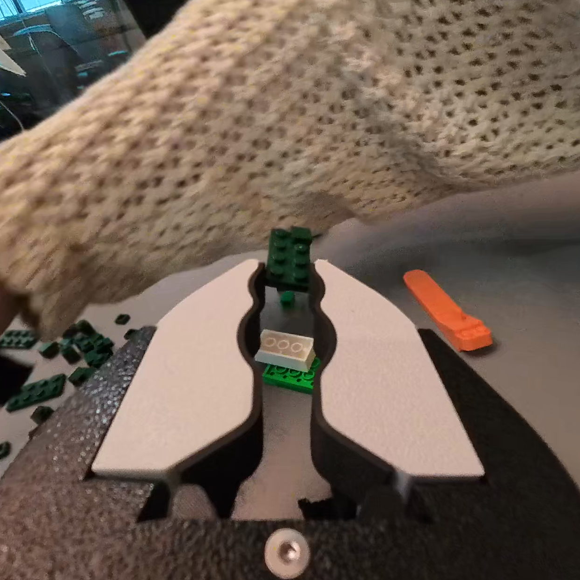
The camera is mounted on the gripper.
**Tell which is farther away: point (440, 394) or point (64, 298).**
point (64, 298)

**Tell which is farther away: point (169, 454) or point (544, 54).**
point (544, 54)

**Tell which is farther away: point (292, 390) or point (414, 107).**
point (292, 390)

